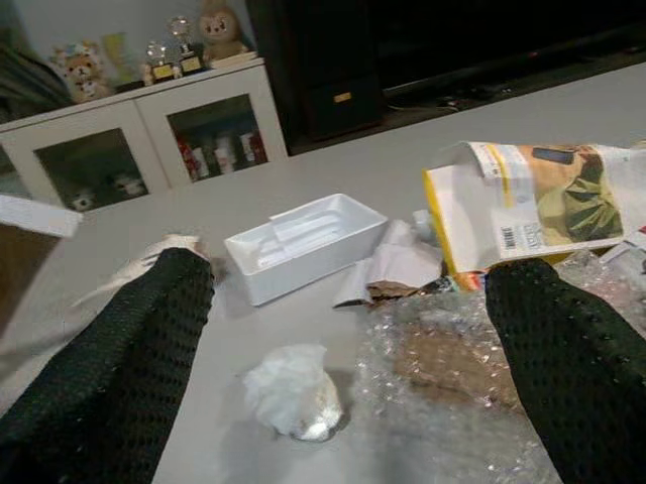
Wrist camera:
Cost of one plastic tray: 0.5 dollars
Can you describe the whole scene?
A pale surface holds a white rectangular tray, a crumpled white tissue, bubble wrap and other discarded packaging, with two dark gripper fingers in the foreground. Behind it is a white cabinet with glass doors, topped with plush toys and trophies. A dark area with what looks like a large black screen is at the upper right.
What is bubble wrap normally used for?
It is normally used to cushion and protect fragile items during shipping or storage.
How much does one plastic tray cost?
One plastic tray costs 0.5 dollars.
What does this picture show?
Two dark, textured gripper fingers reach over a pale surface scattered with packaging, crumpled paper and a white plastic tray.
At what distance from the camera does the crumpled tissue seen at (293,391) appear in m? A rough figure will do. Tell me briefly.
0.22 metres.
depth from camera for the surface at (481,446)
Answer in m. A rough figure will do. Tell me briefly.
Approximately 0.18 metres.
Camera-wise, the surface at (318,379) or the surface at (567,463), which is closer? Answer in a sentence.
The surface at (567,463) is closer to the camera.
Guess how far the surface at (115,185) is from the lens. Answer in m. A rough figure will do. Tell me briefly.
1.13 metres.
